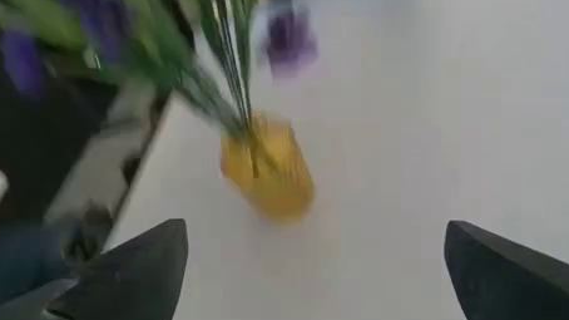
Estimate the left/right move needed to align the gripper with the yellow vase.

0.026 m left

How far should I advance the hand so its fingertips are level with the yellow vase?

0.228 m

